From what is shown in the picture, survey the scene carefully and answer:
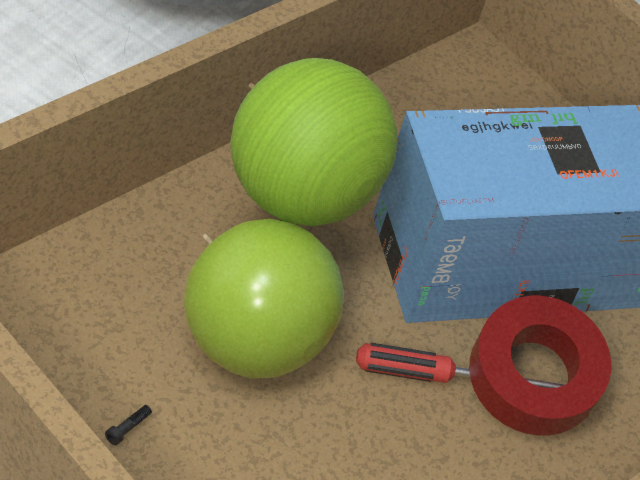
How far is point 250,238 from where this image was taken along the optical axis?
0.70 metres

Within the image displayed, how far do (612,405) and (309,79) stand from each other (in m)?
0.21

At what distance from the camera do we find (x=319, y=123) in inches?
27.17

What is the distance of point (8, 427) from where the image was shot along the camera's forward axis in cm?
65.0

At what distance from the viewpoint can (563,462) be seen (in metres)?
0.74

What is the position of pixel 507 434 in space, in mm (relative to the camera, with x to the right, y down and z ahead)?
(85, 88, 748)

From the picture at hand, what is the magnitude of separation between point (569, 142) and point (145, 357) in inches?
8.64

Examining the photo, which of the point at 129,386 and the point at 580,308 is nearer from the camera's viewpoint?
the point at 129,386

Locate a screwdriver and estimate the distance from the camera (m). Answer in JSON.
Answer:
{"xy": [416, 364], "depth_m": 0.749}

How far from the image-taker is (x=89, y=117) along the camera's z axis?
0.73m

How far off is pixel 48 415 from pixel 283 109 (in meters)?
0.17

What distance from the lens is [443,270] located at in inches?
29.58

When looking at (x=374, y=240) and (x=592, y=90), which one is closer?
(x=374, y=240)

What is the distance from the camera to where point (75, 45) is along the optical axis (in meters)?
0.86

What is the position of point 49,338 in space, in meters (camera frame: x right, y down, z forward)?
(-0.120, 0.044, 0.734)

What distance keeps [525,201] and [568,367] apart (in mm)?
83

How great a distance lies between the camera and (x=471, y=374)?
29.63 inches

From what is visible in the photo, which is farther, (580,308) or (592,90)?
(592,90)
